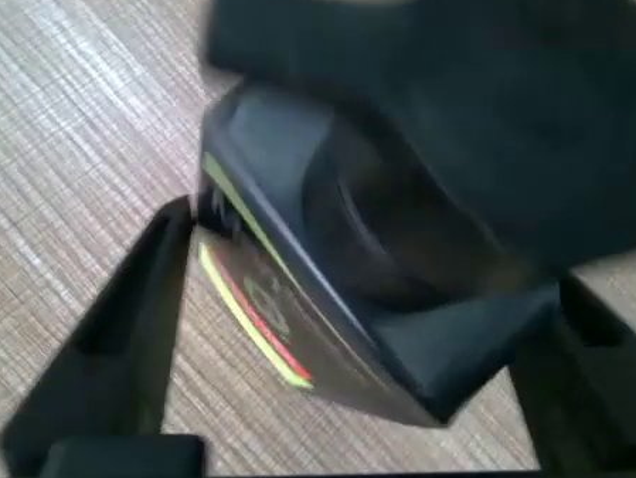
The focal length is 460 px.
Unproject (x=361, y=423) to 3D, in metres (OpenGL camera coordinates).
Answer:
(0.015, -0.065, -0.163)

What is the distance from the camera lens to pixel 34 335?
14.0 cm

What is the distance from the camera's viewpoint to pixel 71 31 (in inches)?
6.47

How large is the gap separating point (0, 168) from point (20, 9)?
63 mm

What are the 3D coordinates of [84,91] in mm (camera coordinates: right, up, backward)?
(-86, 54, -161)

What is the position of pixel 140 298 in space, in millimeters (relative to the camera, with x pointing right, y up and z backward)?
(-31, -10, -78)

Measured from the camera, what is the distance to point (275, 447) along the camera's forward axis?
0.503 ft

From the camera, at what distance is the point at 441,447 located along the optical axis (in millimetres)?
170

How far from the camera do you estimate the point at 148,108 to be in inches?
6.56

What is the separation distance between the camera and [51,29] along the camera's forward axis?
0.162m

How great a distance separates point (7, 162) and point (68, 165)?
0.76 inches

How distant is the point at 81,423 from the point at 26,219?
0.113 meters

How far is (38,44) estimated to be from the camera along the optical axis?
0.160 m

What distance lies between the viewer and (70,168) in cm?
15.4

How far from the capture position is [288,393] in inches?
6.23

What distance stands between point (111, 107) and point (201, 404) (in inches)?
4.36

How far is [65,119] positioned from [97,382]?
0.125m

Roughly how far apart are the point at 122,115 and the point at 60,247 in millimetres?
53
